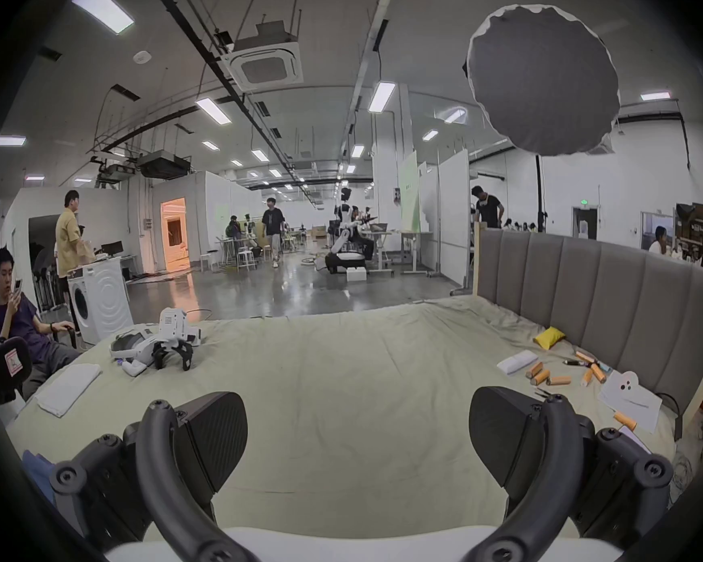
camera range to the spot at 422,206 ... 151.0 inches
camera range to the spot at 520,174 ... 224.7 inches
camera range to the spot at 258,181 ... 260.9 inches
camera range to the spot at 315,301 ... 106.2 inches
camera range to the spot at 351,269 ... 141.5 inches
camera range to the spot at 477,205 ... 141.8 inches
